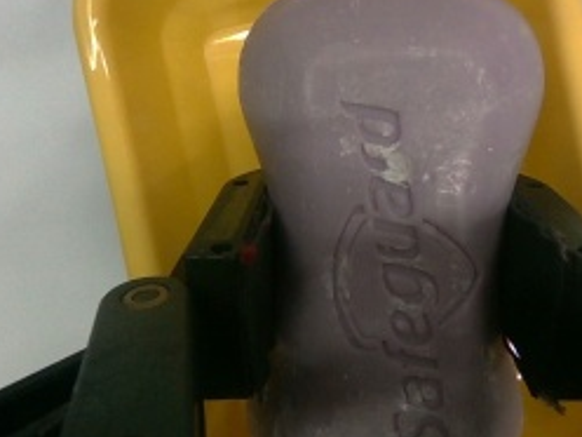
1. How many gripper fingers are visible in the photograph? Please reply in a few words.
Two gripper fingers
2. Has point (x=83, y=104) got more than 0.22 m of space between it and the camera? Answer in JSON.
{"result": false}
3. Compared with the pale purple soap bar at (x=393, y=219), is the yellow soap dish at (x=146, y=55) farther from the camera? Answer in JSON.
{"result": true}
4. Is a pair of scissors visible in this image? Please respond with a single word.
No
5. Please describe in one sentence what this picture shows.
The picture shows a dark two-fingered gripper positioned around a pale purple bar of soap with embossed lettering, above a yellow container on a light grey surface.
